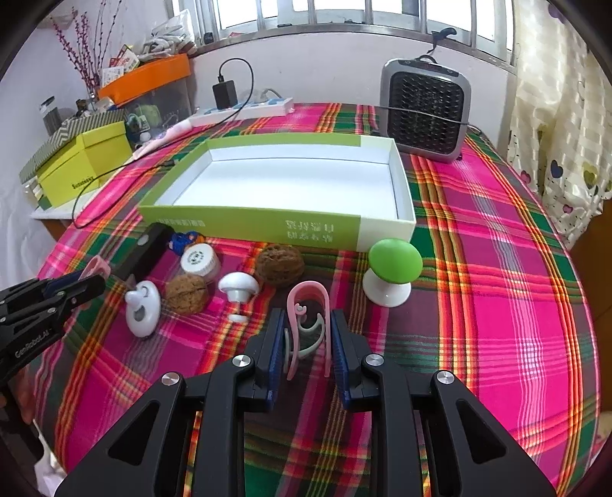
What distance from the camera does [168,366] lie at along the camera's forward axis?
0.403 ft

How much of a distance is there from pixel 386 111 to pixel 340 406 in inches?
11.95

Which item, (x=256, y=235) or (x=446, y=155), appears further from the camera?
(x=446, y=155)

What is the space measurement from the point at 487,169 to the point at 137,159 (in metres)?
0.64

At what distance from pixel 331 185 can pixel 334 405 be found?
0.19 m

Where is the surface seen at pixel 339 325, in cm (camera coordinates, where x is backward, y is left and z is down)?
(-10.2, -1.6, 3.1)

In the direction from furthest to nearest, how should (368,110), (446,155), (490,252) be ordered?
1. (368,110)
2. (446,155)
3. (490,252)

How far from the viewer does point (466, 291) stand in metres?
0.14

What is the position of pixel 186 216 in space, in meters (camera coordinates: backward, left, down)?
(-0.176, 0.097, -0.033)

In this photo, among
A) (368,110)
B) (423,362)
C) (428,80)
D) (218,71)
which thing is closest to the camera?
(423,362)

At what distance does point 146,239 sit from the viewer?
6.78 inches

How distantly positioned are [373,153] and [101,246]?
0.35m

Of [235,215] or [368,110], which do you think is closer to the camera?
[235,215]

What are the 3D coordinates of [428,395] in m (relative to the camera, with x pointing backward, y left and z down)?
(-0.062, -0.042, 0.047)

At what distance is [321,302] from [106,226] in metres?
0.30

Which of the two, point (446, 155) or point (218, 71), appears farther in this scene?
point (218, 71)

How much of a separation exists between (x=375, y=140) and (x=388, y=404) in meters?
0.25

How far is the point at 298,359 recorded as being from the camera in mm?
116

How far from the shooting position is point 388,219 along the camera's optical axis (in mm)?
144

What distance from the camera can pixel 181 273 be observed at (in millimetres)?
172

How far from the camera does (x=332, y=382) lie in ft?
0.38

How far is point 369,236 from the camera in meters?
0.16

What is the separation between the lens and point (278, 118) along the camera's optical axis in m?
0.41
